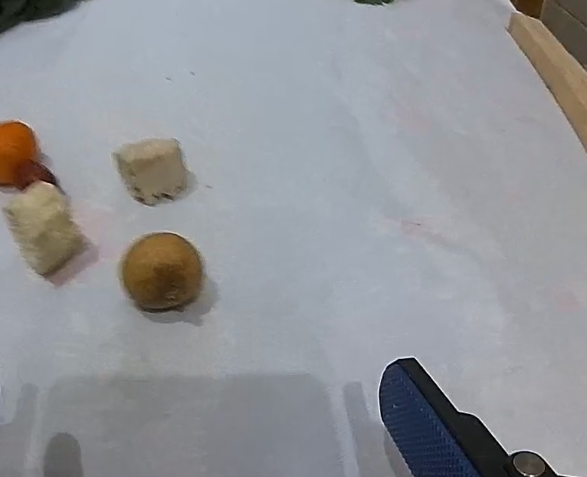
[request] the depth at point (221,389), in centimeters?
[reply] 14.5
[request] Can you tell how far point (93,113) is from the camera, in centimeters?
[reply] 24.1
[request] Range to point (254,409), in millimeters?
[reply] 142
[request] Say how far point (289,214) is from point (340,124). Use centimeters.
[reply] 7.5
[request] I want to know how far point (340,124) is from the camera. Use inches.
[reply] 9.8
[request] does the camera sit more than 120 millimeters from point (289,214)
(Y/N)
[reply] Y
